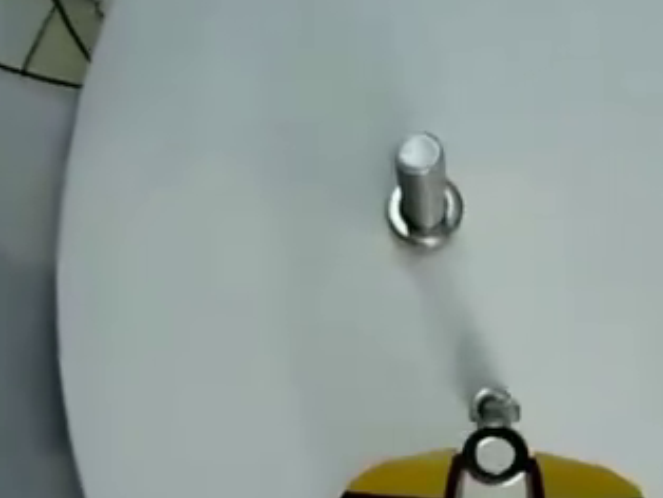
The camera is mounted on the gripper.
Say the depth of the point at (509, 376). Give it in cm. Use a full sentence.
The point at (509, 376) has a depth from the camera of 18.3 centimeters.

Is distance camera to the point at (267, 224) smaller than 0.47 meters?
Yes.

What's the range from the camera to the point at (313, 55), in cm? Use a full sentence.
The camera sees the point at (313, 55) at a depth of 27.7 centimeters.

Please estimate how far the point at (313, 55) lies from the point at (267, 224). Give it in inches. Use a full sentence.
A straight line from the point at (313, 55) to the point at (267, 224) would be 4.7 inches long.

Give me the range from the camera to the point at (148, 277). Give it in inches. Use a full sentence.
The z-distance from the camera to the point at (148, 277) is 9.8 inches.

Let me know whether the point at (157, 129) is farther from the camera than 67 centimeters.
No.

